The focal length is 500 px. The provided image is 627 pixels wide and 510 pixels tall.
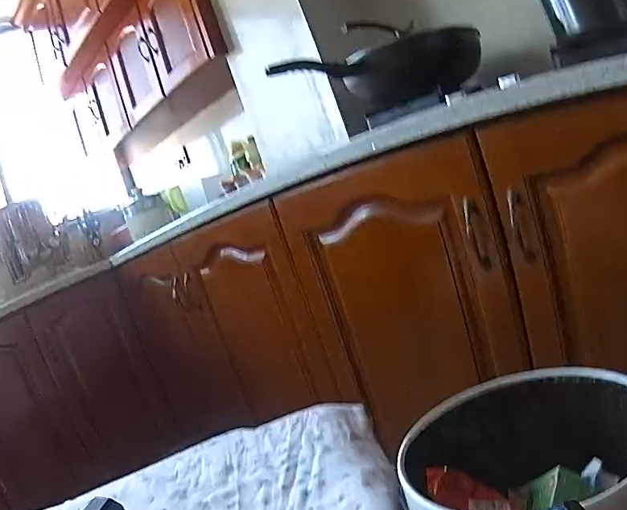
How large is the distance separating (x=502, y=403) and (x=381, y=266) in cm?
48.3

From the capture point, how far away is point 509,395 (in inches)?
15.89

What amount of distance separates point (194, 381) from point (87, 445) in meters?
0.451

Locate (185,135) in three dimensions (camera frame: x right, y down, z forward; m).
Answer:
(-0.553, -0.536, 2.091)

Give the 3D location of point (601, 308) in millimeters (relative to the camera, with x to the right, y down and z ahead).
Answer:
(413, 61, 626)

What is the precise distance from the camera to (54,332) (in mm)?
1477

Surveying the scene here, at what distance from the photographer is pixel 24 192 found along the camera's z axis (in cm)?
206.6

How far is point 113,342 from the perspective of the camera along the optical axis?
1.595 m

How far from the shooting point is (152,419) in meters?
1.620

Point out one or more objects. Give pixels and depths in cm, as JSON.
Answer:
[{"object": "wrappers", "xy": [471, 495], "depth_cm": 30.2}, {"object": "trash bin", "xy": [535, 450], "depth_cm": 39.1}]

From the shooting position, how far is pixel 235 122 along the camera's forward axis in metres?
1.861

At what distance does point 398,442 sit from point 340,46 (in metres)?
0.992

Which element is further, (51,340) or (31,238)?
(31,238)

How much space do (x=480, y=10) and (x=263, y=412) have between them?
1225 mm

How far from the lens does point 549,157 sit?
620 millimetres

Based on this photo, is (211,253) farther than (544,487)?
Yes

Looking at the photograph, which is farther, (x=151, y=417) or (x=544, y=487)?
(x=151, y=417)

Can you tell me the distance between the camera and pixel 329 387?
3.509ft
